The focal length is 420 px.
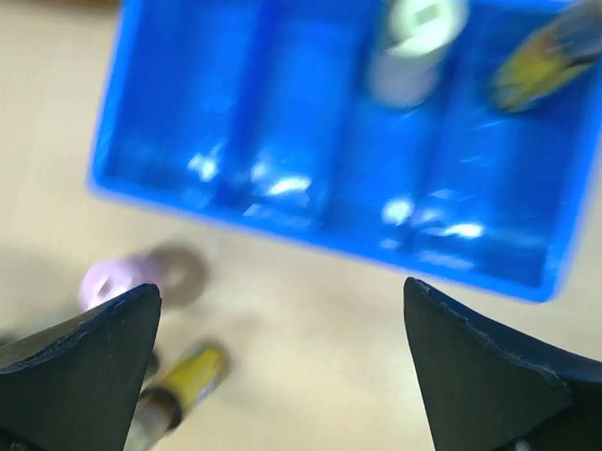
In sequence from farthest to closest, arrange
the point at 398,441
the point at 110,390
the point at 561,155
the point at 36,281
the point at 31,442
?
the point at 36,281
the point at 398,441
the point at 561,155
the point at 110,390
the point at 31,442

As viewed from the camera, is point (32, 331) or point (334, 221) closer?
point (334, 221)

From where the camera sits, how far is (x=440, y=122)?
0.359 m

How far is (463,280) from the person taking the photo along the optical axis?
0.925 feet

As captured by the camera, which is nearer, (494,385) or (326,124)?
(494,385)

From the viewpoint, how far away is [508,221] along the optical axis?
13.88 inches

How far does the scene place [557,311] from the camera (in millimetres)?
351

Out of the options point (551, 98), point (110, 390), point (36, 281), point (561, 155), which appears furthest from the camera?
point (36, 281)

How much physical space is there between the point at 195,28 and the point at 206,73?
0.041m

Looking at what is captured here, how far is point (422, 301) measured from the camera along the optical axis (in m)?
0.125

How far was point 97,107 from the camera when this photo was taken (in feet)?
1.336

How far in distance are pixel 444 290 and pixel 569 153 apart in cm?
14.1

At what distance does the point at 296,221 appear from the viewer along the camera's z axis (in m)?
0.378

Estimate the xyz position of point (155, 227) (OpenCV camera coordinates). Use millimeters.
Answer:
(-139, 2, 401)

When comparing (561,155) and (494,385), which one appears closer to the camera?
(494,385)

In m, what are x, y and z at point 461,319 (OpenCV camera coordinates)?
(0.039, 0.023, 0.102)

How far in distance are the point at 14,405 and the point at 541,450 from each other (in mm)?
88

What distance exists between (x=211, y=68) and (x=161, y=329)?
0.819 ft

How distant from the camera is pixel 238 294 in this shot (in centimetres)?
39.1

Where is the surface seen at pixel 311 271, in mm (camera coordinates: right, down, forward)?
(9, 42, 380)

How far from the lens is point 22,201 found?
0.421m

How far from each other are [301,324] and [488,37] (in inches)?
10.96
